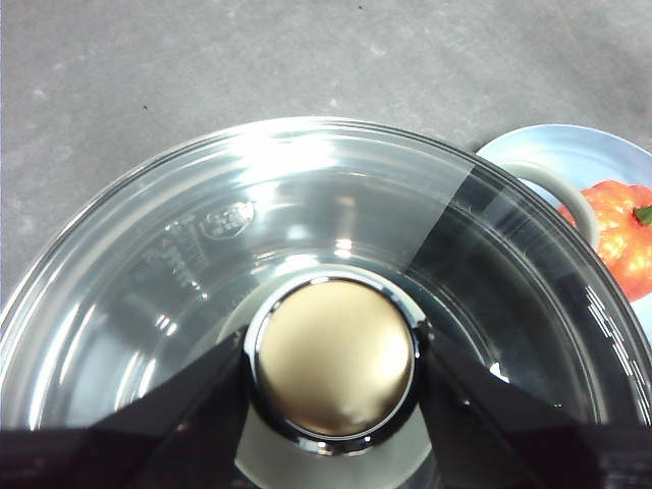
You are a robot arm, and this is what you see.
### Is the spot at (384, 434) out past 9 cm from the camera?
Yes

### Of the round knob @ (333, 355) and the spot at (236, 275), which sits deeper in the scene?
spot at (236, 275)

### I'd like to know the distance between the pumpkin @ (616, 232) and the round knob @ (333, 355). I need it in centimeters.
24.8

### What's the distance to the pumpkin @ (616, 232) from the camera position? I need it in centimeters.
28.7

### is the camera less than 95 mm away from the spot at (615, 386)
No

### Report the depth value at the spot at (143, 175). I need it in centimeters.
19.5

